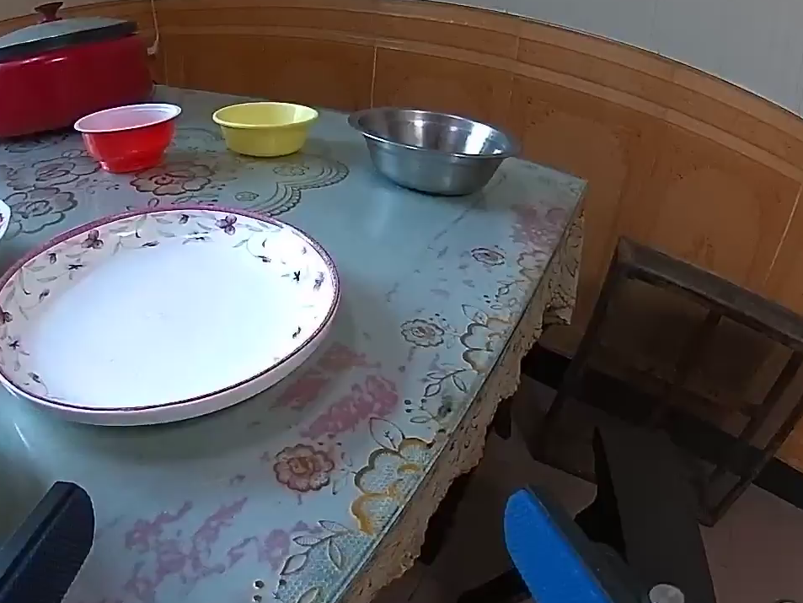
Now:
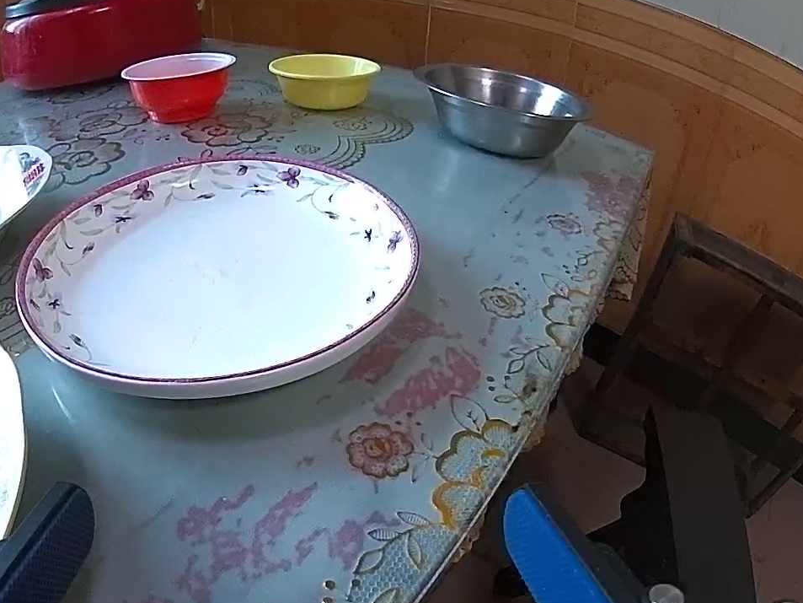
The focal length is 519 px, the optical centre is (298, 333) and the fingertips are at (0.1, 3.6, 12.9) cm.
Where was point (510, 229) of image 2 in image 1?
[434, 265]
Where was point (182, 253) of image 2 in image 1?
[128, 297]
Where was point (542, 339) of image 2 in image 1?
[458, 364]
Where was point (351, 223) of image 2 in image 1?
[282, 266]
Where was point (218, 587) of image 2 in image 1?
[162, 588]
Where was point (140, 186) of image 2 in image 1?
[90, 236]
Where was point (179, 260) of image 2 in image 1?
[125, 303]
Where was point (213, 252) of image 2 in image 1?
[155, 295]
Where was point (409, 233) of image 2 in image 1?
[331, 273]
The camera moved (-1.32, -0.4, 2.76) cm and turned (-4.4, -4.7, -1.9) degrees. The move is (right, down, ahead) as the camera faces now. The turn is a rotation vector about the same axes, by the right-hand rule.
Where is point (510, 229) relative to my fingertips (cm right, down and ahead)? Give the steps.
Same point in image 1: (434, 265)
Lens distortion: too large to triangulate
Estimated depth ≈ 32.7 cm
Right of the camera ≈ 14.4 cm
Down from the camera ≈ -7.1 cm
From the fingertips = (right, down, depth) - fingertips = (14.4, -7.1, 32.7) - (0.1, 3.6, 12.9) = (14.3, -10.7, 19.8) cm
Would closing now pinch that exact spot? no
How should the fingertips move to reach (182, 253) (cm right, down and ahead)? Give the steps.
Same point in image 1: (128, 297)
Lens distortion: small
Corrected for the turn = (128, 297) rotated by (4.4, 4.7, 1.9) degrees = (175, 253)
Shift in x = 175 - 182 = -7 px, too small to triangulate
Estimated depth ≈ 29.0 cm
Right of the camera ≈ -6.7 cm
Down from the camera ≈ -4.6 cm
From the fingertips = (right, down, depth) - fingertips = (-6.7, -4.6, 29.0) - (0.1, 3.6, 12.9) = (-6.8, -8.2, 16.1) cm
Would closing now pinch that exact spot? no
